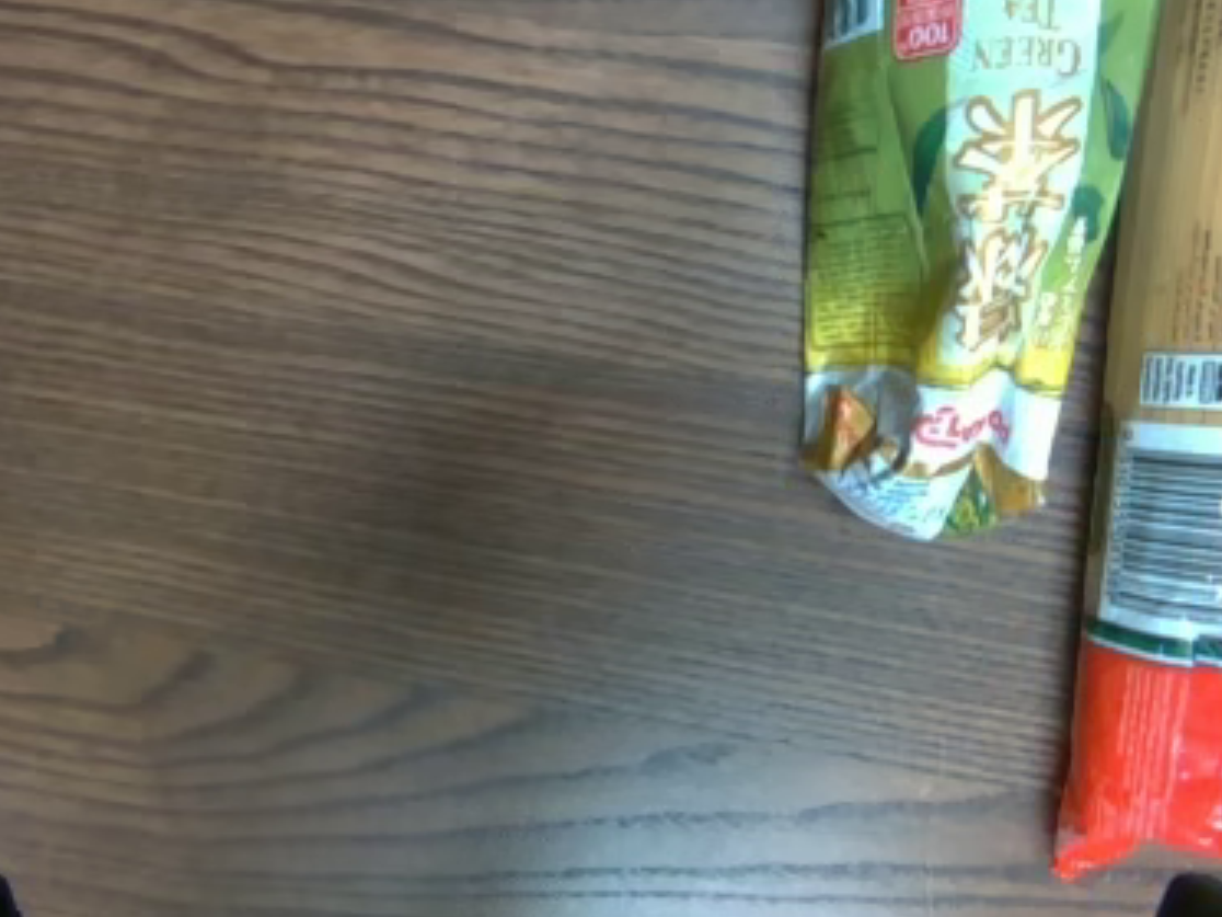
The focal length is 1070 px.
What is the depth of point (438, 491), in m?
0.272
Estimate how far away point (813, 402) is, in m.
0.248
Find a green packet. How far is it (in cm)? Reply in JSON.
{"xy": [980, 67], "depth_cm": 18.7}
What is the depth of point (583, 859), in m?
0.291
